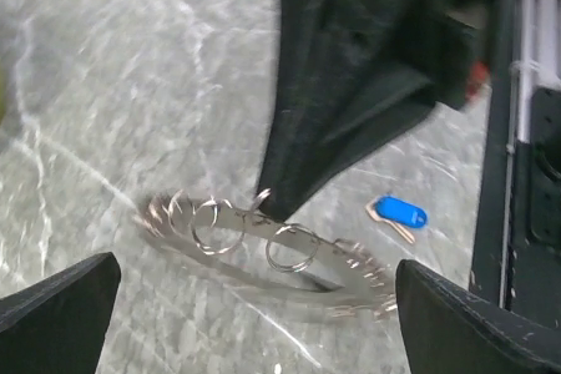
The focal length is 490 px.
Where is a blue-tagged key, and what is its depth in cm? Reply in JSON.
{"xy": [390, 208], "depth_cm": 43.9}
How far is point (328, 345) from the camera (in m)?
0.38
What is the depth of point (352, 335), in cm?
38.3
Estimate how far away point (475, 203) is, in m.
0.46
